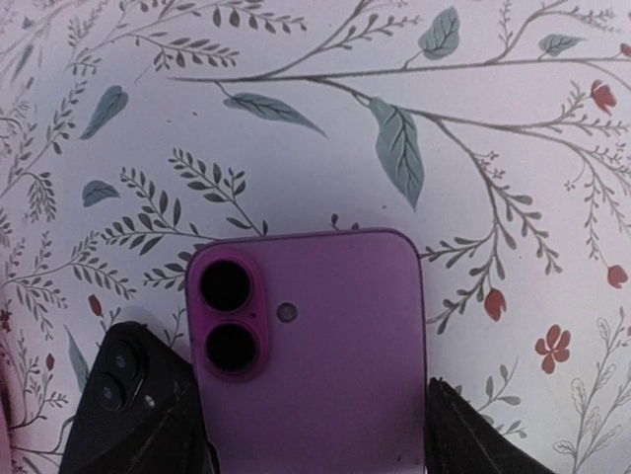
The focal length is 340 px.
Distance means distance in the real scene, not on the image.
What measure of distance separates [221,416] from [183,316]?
41 millimetres

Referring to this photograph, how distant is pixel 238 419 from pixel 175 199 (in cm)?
8.0

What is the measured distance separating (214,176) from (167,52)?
67 millimetres

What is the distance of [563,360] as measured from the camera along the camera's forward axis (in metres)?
0.093

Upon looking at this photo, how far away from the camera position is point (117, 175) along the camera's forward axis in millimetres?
124

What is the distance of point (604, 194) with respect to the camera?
0.095 m

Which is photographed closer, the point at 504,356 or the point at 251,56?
the point at 504,356

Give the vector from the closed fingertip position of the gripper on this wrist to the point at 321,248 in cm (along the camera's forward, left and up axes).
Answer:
(0.2, -0.2, 4.7)

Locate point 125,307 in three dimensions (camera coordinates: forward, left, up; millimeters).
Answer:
(118, 75, -30)

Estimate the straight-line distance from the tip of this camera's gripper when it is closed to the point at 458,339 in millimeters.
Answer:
51

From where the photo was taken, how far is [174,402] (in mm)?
78

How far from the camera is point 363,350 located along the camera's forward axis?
91mm

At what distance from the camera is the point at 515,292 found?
0.322 ft

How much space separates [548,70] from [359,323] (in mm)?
122

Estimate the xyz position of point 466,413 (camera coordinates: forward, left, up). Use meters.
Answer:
(0.071, -0.039, -0.046)

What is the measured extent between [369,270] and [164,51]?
128mm

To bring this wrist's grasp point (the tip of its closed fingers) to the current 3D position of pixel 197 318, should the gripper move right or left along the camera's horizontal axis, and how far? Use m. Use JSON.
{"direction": "left", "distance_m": 0.033}

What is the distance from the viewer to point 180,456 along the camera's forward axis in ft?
0.248

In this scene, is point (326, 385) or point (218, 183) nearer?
point (326, 385)

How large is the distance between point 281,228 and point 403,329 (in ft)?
0.167

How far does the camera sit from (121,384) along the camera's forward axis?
107mm

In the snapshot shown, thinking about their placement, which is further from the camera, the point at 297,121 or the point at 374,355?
the point at 297,121

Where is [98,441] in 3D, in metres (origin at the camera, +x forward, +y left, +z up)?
(0.110, 0.097, -0.095)

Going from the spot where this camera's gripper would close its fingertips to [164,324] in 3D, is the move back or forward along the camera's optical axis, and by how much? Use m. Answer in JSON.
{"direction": "forward", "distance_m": 0.022}

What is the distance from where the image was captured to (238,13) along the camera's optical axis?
0.403 feet
